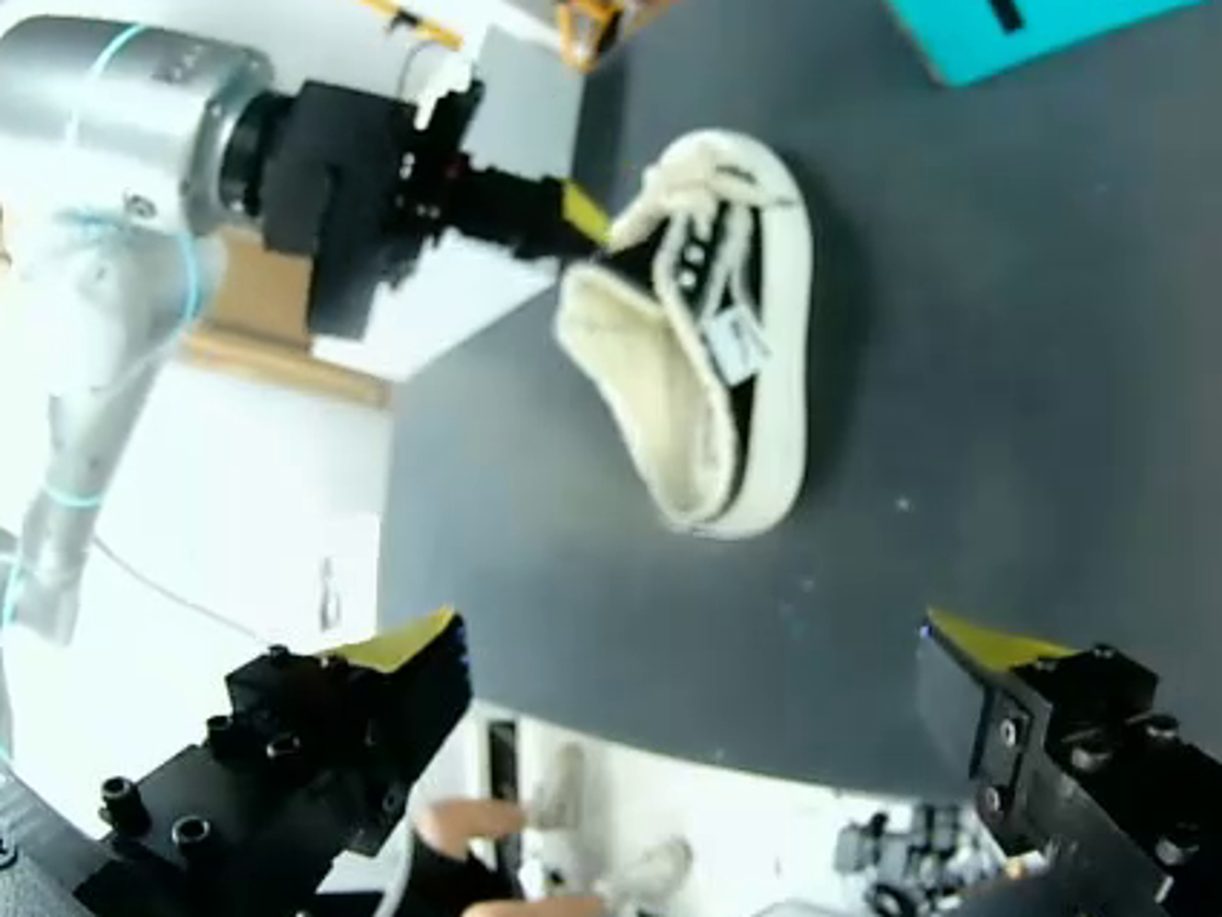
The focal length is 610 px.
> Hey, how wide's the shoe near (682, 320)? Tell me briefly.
That'd be about 136 millimeters.
